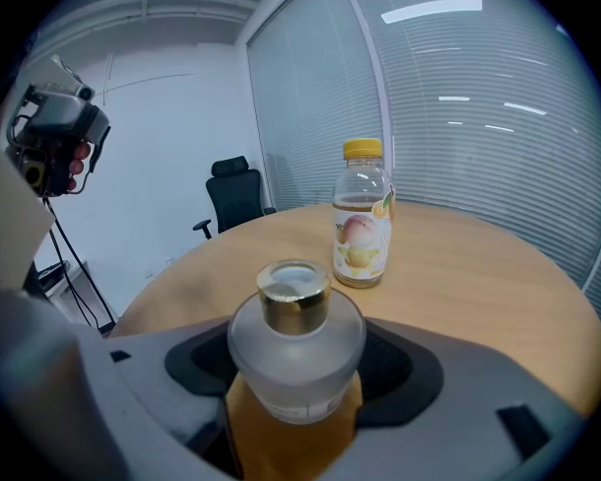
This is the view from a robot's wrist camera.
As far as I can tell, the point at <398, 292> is 16.4 cm from the camera.
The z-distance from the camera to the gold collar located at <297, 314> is 6.3 cm.
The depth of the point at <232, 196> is 128.4 cm.
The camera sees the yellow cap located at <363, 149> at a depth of 12.4 cm.
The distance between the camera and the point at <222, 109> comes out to 108.2 cm.
